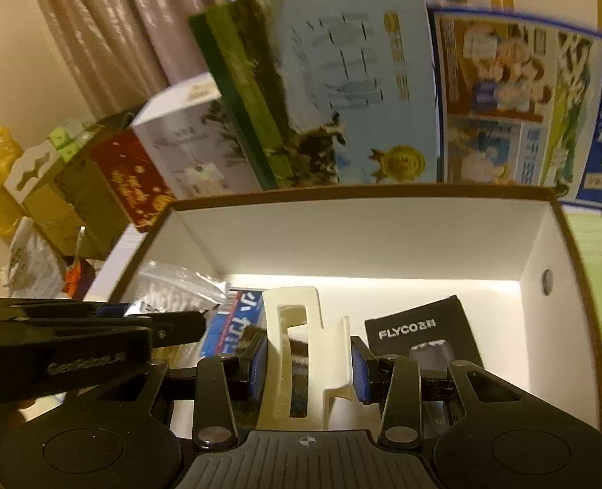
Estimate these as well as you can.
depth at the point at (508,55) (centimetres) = 21.2
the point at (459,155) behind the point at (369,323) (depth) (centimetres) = 8.6
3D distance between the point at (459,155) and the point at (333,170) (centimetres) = 14.6
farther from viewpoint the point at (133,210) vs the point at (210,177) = point at (133,210)
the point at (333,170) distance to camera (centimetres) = 33.3
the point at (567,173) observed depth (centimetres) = 26.7
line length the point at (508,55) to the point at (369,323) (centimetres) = 28.0
